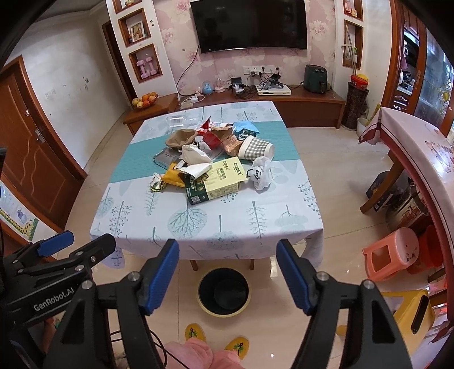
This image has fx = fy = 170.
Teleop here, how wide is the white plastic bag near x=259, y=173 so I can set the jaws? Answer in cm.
About 5.8 cm across.

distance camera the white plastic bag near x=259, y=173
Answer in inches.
Looks like 15.7 in.

